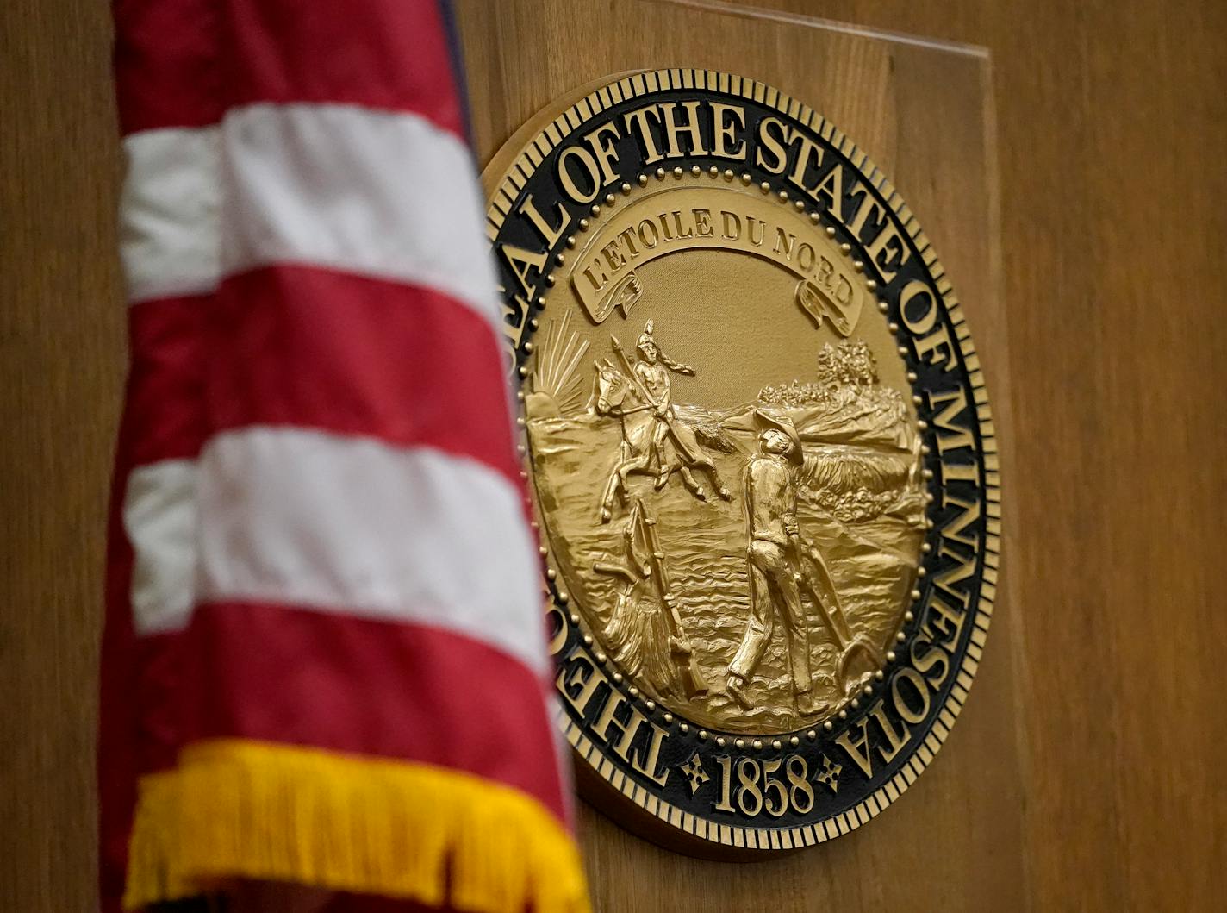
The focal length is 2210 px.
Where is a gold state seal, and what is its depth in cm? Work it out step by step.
Position in the image: (744, 457)
Edges: (676, 70), (805, 843)
Span in the image = sqrt((805 - 676)^2 + (843 - 70)^2) = 784 px
Real span ≈ 59.0 cm
Distance from the camera = focal length * real span / span in the image = 2210 * 59.0 / 784 = 166.3 cm
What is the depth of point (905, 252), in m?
1.80
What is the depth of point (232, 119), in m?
1.16
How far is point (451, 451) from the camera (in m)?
1.13
